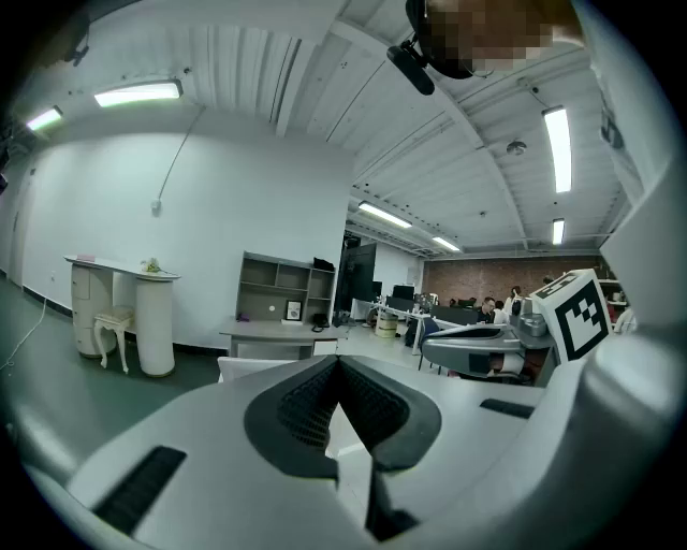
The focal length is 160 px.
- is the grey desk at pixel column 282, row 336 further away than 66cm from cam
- Yes.
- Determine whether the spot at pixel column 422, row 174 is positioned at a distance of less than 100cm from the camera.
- No.
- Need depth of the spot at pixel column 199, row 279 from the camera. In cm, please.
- 117.6cm.
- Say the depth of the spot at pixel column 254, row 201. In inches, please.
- 54.3in.
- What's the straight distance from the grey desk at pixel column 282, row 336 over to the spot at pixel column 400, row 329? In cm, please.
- 413.7cm.
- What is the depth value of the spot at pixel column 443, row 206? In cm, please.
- 284.9cm.
